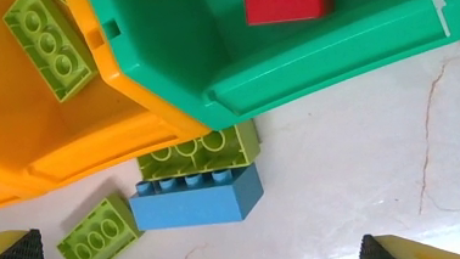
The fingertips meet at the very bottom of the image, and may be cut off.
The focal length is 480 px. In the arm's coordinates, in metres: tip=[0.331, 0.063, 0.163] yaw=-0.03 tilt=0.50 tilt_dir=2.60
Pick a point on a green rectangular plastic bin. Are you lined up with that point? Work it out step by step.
Green rectangular plastic bin: pixel (170, 13)
Spot straight below the gripper: (336, 90)
Offset right in the picture ≈ -0.064 m
Offset up in the picture ≈ 0.036 m
Picture right, in the arm's axes = (cos(yaw), sin(yaw)) = (cos(-0.03), sin(-0.03)) = (1.000, -0.030)
Picture up, in the arm's axes = (-sin(yaw), cos(yaw)) = (0.030, 1.000)
Move = offset right * picture right + offset up * picture up = -0.064 * (1.000, -0.030) + 0.036 * (0.030, 1.000) = (-0.063, 0.038) m
Goal = tip + move = (0.331, 0.063) + (-0.063, 0.038) = (0.268, 0.101) m
Distance to move = sqrt((-0.063)^2 + 0.038^2) = 0.074 m
Lined up (within 0.02 m)? 0.074 >= 0.02, so no
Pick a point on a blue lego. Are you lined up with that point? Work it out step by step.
Blue lego: pixel (217, 196)
Spot straight below the gripper: (336, 90)
Offset right in the picture ≈ -0.047 m
Offset up in the picture ≈ -0.051 m
Picture right, in the arm's axes = (cos(yaw), sin(yaw)) = (cos(-0.03), sin(-0.03)) = (1.000, -0.030)
Picture up, in the arm's axes = (-sin(yaw), cos(yaw)) = (0.030, 1.000)
Move = offset right * picture right + offset up * picture up = -0.047 * (1.000, -0.030) + (-0.051) * (0.030, 1.000) = (-0.049, -0.050) m
Goal = tip + move = (0.331, 0.063) + (-0.049, -0.050) = (0.282, 0.013) m
Distance to move = sqrt((-0.049)^2 + (-0.050)^2) = 0.070 m
Lined up (within 0.02 m)? 0.070 >= 0.02, so no
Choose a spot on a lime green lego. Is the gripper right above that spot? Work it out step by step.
Lime green lego: pixel (44, 32)
Spot straight below the gripper: (336, 90)
Offset right in the picture ≈ -0.163 m
Offset up in the picture ≈ 0.020 m
Picture right, in the arm's axes = (cos(yaw), sin(yaw)) = (cos(-0.03), sin(-0.03)) = (1.000, -0.030)
Picture up, in the arm's axes = (-sin(yaw), cos(yaw)) = (0.030, 1.000)
Move = offset right * picture right + offset up * picture up = -0.163 * (1.000, -0.030) + 0.020 * (0.030, 1.000) = (-0.162, 0.025) m
Goal = tip + move = (0.331, 0.063) + (-0.162, 0.025) = (0.169, 0.088) m
Distance to move = sqrt((-0.162)^2 + 0.025^2) = 0.164 m
Lined up (within 0.02 m)? 0.164 >= 0.02, so no
